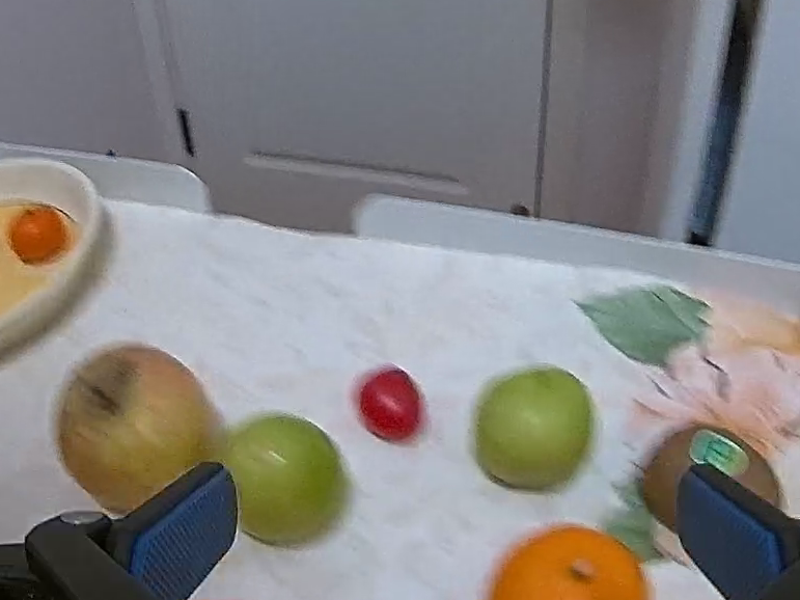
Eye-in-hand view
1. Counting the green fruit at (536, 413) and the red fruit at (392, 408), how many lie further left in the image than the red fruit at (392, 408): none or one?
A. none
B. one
A
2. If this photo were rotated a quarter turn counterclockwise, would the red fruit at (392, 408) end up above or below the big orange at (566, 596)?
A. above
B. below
B
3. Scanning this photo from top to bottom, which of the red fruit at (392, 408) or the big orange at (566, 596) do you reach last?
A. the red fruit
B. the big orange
B
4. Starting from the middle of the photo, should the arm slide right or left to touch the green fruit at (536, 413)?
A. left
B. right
B
